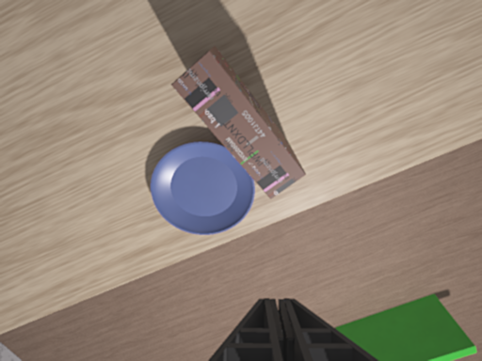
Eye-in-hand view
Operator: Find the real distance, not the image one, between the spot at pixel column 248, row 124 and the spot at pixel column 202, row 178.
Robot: 7.1 inches
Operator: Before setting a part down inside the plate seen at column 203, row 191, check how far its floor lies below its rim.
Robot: 0.5 inches
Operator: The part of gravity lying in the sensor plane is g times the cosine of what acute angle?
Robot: 65 deg
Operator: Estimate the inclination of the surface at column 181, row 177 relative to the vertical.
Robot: 90 deg
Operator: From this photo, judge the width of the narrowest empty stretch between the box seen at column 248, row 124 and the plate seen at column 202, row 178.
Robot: 0.7 inches
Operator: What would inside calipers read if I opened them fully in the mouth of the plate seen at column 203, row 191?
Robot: 6.0 inches
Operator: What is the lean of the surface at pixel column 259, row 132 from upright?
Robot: 90 deg
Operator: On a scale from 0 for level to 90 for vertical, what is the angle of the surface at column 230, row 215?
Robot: 27 deg
